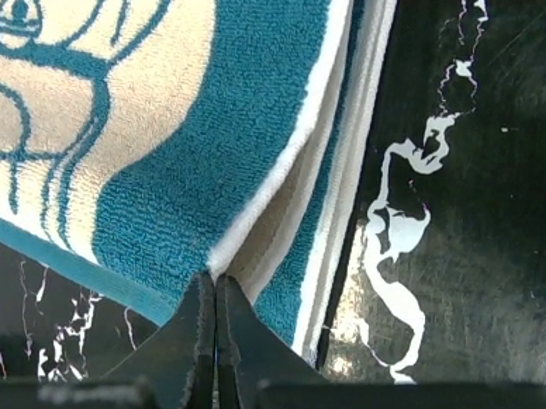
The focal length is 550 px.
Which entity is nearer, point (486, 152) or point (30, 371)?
point (486, 152)

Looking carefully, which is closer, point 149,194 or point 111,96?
point 149,194

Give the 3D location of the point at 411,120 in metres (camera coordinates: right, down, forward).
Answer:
(0.048, -0.030, 0.199)

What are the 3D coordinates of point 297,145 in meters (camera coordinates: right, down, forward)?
(0.007, -0.018, 0.171)

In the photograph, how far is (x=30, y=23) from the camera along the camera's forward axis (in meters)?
0.24

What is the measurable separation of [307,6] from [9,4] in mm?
157

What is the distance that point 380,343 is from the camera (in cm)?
22.0

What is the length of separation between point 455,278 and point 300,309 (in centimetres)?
5.7

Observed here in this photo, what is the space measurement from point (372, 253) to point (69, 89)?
0.14 m

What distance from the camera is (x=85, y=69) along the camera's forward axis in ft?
0.72

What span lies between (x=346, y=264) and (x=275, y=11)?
3.93 inches

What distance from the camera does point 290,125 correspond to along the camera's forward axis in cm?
17.3

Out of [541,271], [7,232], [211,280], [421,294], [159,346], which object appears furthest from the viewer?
[7,232]

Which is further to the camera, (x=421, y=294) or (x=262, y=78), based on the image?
(x=421, y=294)

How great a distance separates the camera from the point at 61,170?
0.619 ft

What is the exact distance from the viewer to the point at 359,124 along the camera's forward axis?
0.664 ft

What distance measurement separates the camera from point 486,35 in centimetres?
18.3

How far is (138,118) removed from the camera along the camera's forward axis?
0.20m

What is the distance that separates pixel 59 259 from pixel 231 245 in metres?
0.18

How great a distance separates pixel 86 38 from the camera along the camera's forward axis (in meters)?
0.22

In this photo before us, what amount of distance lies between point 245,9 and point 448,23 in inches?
2.64

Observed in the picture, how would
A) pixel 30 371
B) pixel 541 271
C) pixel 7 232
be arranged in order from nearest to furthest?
pixel 541 271 → pixel 7 232 → pixel 30 371

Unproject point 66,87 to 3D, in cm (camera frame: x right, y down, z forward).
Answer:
(-8.4, -4.8, 22.0)
